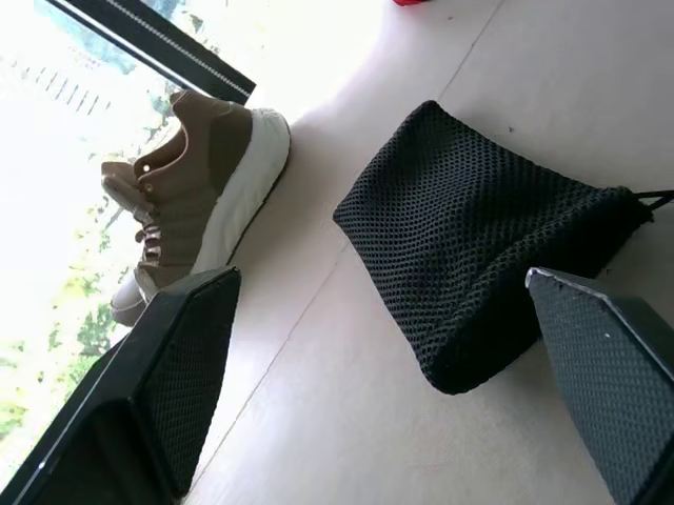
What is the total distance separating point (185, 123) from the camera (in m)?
0.35

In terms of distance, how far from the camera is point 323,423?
211 mm

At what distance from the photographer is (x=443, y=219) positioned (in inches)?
6.78

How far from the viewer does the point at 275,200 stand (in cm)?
36.9

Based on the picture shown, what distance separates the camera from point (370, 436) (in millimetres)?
185

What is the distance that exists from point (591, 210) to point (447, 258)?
5.2cm

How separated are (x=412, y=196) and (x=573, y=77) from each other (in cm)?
8.9

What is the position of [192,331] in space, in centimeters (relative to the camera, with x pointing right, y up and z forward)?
(-2.5, -1.4, 7.2)

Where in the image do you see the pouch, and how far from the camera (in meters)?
[486,230], 0.154 meters

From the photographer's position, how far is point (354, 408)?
0.654 feet

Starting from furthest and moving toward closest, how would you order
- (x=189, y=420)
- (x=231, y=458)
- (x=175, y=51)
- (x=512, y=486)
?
1. (x=175, y=51)
2. (x=231, y=458)
3. (x=512, y=486)
4. (x=189, y=420)

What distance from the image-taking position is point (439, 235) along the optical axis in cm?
17.0

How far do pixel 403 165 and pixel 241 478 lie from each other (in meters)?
0.21

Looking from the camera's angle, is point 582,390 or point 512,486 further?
point 512,486

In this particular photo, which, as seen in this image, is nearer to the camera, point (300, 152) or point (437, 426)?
point (437, 426)

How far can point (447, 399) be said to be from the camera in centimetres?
16.1

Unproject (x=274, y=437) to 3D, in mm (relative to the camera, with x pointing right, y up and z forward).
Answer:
(-37, -107, 240)

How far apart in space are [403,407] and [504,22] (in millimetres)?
219
